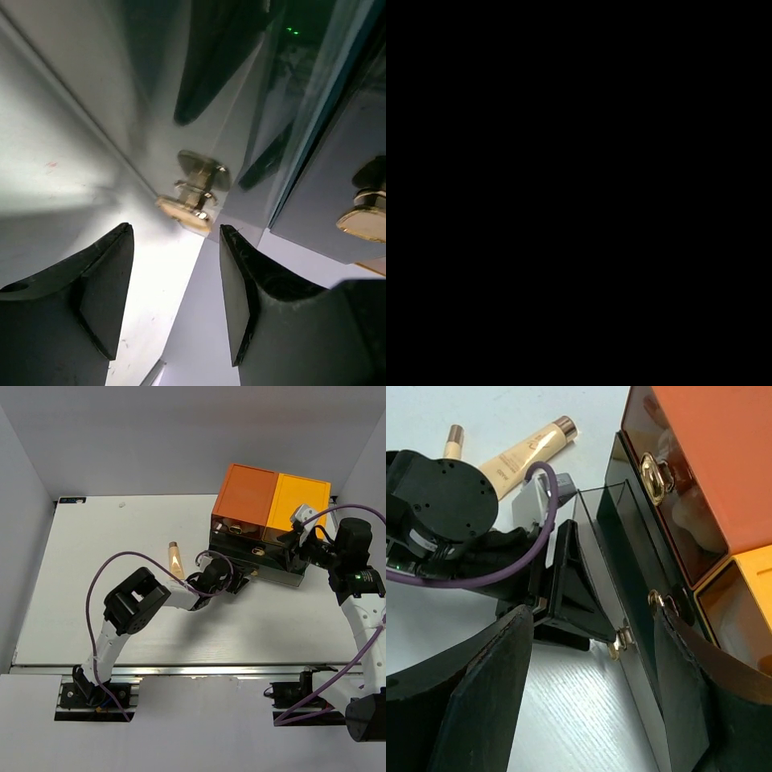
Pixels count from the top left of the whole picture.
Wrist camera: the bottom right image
The lateral offset of the gold cap at (566, 427) from the gripper fingertips is 5.4 centimetres left.
From the viewpoint of this photo, the orange-and-dark drawer box at (768, 438) is 27.9 centimetres away.
The arm's lateral step to align the jaws with the orange-and-dark drawer box at (768, 438) is 12.0 centimetres right.
Relative to the camera, the gold cap at (566, 427) sits at a depth of 51.2 centimetres.
